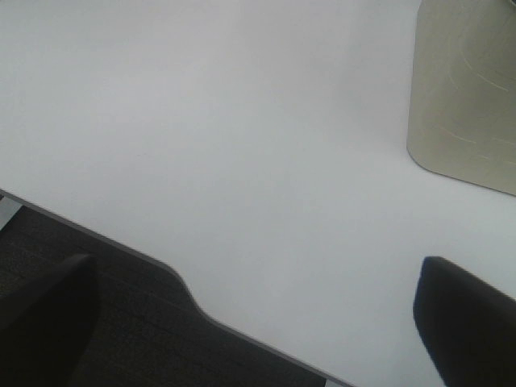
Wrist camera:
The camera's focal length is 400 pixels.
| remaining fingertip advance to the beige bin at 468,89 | 22.0 cm |
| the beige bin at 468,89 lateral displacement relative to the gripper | Right: 17.0 cm |
